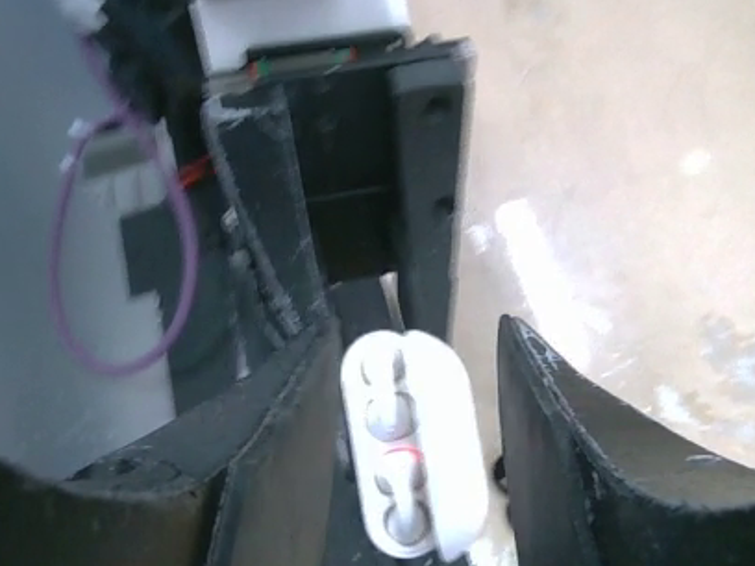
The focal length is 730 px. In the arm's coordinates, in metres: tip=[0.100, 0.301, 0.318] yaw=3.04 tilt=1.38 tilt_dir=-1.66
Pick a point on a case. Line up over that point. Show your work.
Case: pixel (446, 437)
Spot straight below the gripper: (439, 414)
Offset right in the image ≈ 0.002 m
Offset up in the image ≈ -0.006 m
Image right, in the arm's axes = (cos(yaw), sin(yaw)) = (cos(3.04), sin(3.04)) = (-0.995, 0.101)
Image up, in the arm's axes = (-sin(yaw), cos(yaw)) = (-0.101, -0.995)
Move = offset right * image right + offset up * image up = 0.002 * (-0.995, 0.101) + (-0.006) * (-0.101, -0.995) = (-0.001, 0.006) m
Target = tip + move = (0.100, 0.301) + (-0.001, 0.006) = (0.099, 0.307) m
Distance to move = sqrt((-0.001)^2 + 0.006^2) = 0.006 m
Lined up before the move (within 0.02 m)? 0.006 < 0.02, so yes
